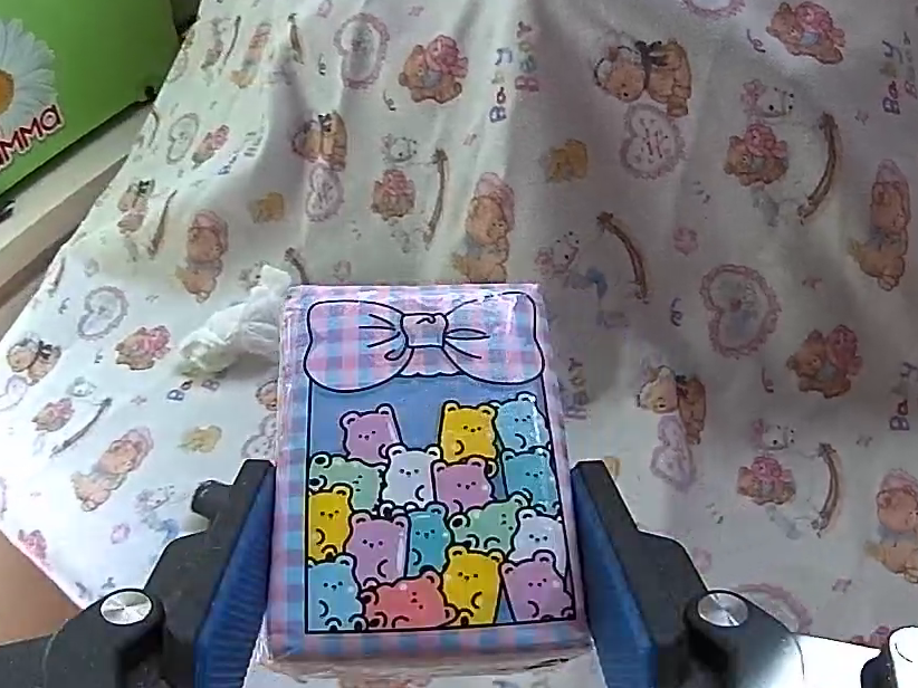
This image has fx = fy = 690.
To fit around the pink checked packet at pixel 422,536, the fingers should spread 2 inches.
